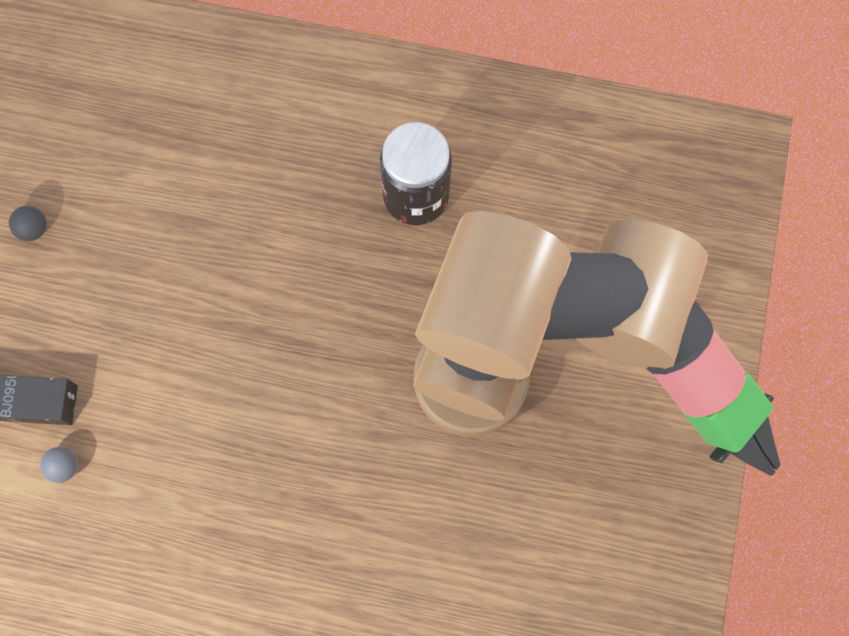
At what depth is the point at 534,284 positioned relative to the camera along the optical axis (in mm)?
868

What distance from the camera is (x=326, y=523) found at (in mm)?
1212

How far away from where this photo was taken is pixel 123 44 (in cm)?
136.5

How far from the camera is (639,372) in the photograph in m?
1.26

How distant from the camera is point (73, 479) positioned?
1224 millimetres

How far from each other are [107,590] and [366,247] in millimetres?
490

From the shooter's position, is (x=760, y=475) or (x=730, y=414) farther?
(x=760, y=475)

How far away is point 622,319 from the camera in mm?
960

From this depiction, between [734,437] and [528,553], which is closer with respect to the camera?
[734,437]

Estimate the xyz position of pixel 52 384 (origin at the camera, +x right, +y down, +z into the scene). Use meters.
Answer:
(-0.419, 0.075, 1.211)

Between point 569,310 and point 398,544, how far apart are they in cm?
42.2

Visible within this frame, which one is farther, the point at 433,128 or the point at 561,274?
the point at 433,128

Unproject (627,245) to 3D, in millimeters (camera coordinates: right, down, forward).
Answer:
(187, -67, 990)

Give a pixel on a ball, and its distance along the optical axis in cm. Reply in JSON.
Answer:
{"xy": [27, 223], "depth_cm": 126.0}

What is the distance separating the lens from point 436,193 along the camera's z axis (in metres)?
1.22

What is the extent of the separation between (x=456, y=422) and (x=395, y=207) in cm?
26.2

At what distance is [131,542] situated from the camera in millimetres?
1206

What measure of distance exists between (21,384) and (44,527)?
16.3 centimetres
